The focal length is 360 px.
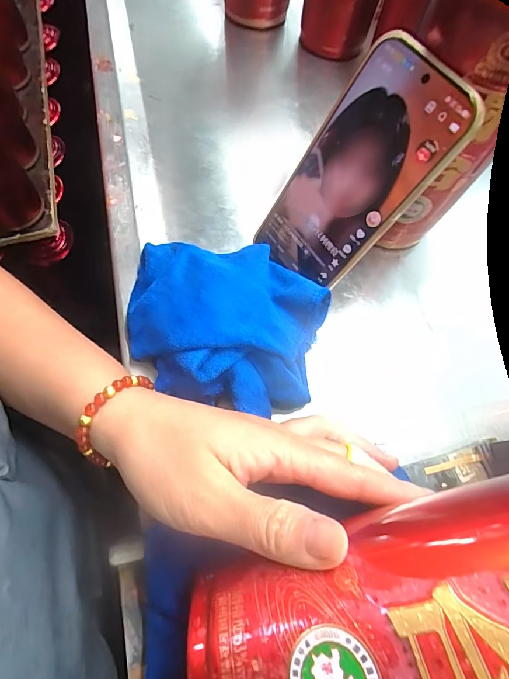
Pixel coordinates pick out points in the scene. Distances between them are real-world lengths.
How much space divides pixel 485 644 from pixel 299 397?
14.7cm

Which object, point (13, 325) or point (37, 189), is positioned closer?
point (13, 325)

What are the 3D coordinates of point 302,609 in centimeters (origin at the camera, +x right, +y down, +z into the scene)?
(1.7, 9.4, 12.4)

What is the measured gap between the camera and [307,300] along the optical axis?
243 millimetres

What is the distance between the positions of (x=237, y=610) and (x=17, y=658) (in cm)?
8.9

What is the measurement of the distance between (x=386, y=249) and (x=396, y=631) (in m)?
0.260

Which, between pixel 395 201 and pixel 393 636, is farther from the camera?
pixel 395 201

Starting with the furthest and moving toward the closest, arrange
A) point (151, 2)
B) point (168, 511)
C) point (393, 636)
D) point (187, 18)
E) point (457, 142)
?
point (187, 18) → point (151, 2) → point (457, 142) → point (168, 511) → point (393, 636)

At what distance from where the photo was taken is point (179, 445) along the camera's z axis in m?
0.159

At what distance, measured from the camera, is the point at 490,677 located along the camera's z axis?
0.332ft

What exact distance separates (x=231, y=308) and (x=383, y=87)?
0.483 feet

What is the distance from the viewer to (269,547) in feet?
0.451

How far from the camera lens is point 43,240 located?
0.508 metres

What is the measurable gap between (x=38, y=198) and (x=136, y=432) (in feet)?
1.546

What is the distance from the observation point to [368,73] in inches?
7.73

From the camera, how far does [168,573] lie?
181 millimetres

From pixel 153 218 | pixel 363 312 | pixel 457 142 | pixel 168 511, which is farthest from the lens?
pixel 363 312

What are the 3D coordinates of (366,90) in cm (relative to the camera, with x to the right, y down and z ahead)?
(6.3, -14.0, 20.0)

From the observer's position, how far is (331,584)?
4.99 inches

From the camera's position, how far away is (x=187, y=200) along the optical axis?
0.317m

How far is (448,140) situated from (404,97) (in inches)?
1.35

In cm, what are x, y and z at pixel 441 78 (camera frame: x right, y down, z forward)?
(9.1, -12.7, 17.3)
